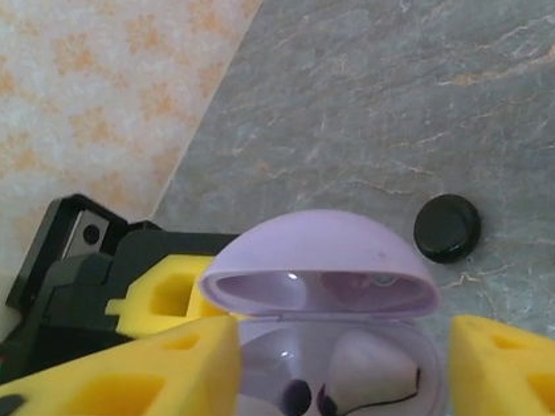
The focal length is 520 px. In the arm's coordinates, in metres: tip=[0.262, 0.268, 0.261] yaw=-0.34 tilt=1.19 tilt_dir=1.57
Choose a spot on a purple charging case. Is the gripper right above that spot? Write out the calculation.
Purple charging case: at (318, 255)
Spot straight below the gripper: (361, 344)
Offset right in the picture ≈ 0.001 m
Offset up in the picture ≈ 0.012 m
Picture right, in the arm's axes = (cos(yaw), sin(yaw)) = (cos(-0.34), sin(-0.34)) = (0.943, -0.333)
Picture up, in the arm's axes = (-sin(yaw), cos(yaw)) = (0.333, 0.943)
Move = offset right × picture right + offset up × picture up = 0.001 × (0.943, -0.333) + 0.012 × (0.333, 0.943) = (0.005, 0.011) m
New position = tip + move = (0.262, 0.268) + (0.005, 0.011) = (0.267, 0.279) m
Distance to move = √(0.005² + 0.011²) = 0.012 m
Lined up (within 0.02 m)? 0.012 < 0.02, so yes
